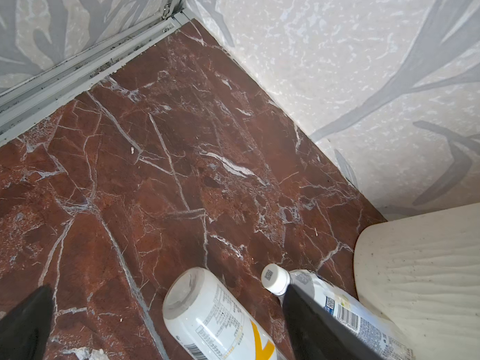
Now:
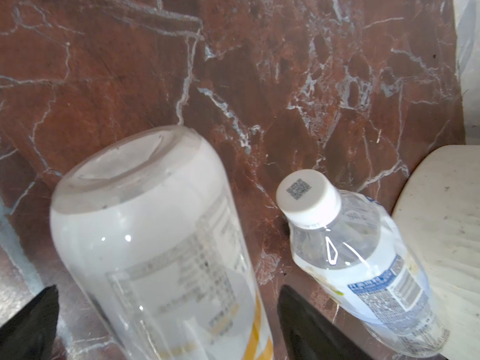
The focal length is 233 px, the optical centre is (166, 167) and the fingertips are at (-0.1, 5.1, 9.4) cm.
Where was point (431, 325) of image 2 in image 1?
[391, 345]
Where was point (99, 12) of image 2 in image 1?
[168, 219]
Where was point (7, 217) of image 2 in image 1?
[147, 312]
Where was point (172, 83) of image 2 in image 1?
[199, 236]
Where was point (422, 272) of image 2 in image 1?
[357, 307]
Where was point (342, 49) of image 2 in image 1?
[272, 197]
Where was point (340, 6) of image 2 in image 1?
[263, 180]
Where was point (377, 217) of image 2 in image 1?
[310, 280]
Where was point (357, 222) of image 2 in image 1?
[304, 284]
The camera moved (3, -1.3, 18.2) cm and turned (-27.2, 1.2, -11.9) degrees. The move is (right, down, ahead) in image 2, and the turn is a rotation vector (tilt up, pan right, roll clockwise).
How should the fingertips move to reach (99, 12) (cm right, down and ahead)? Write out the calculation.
In image 1: (168, 219)
Lens distortion: small, but non-square pixels can throw off triangulation
Estimated depth ≈ 10.8 cm
Right of the camera ≈ -3.1 cm
Down from the camera ≈ -6.8 cm
Offset = (right, down, depth) − fingertips = (-3.1, -6.8, 10.8) − (-0.1, 5.1, 9.4) = (-3.0, -11.9, 1.4) cm
Between the fingers? no
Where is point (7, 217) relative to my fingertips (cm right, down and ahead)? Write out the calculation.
In image 1: (147, 312)
Lens distortion: small
Without the rotation = (147, 312) rotated by (27.2, -1.2, 11.9) degrees = (130, 181)
Parallax in x = 130 − 7 = 123 px
Pixels from centre = 130 − 166 = -36 px
Depth = (focal length × move right − pixels from centre × move ahead) ÷ parallax = (233 × 3 − (-36) × 18.2) ÷ 123 = (699 − (-655.2)) ÷ 123 = 1354.2 ÷ 123 = 11.0 cm
Right of the camera ≈ -7.6 cm
Down from the camera ≈ 2.2 cm
Offset = (right, down, depth) − fingertips = (-7.6, 2.2, 11.0) − (-0.1, 5.1, 9.4) = (-7.5, -2.9, 1.6) cm
Between the fingers? no
